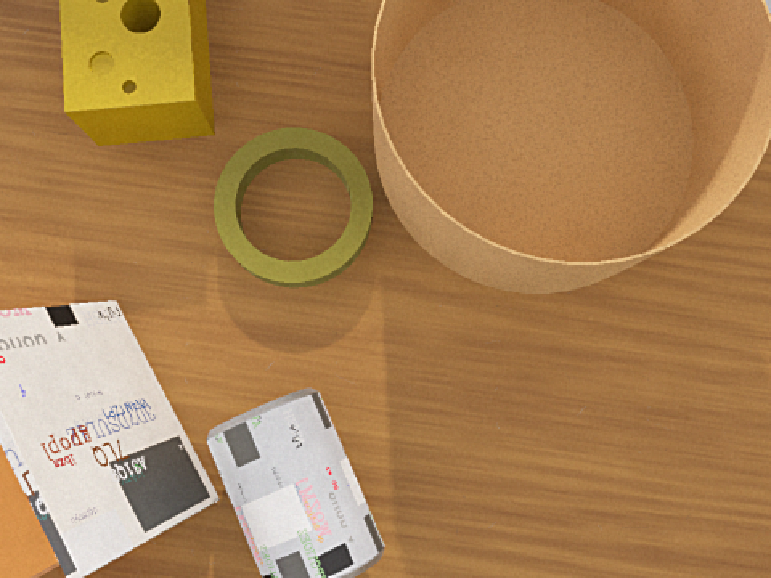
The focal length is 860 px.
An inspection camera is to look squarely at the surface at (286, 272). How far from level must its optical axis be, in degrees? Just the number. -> 89
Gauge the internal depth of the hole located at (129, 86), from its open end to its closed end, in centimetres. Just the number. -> 0.6
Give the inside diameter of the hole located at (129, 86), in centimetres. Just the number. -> 0.9
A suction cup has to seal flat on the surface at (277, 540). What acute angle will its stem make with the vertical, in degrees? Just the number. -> 26
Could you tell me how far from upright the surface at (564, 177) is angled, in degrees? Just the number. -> 90
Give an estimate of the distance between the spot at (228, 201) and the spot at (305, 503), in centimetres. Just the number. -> 20.2
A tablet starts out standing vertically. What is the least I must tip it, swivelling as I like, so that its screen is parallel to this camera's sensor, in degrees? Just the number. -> 82
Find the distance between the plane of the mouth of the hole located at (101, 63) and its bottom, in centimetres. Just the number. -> 0.3
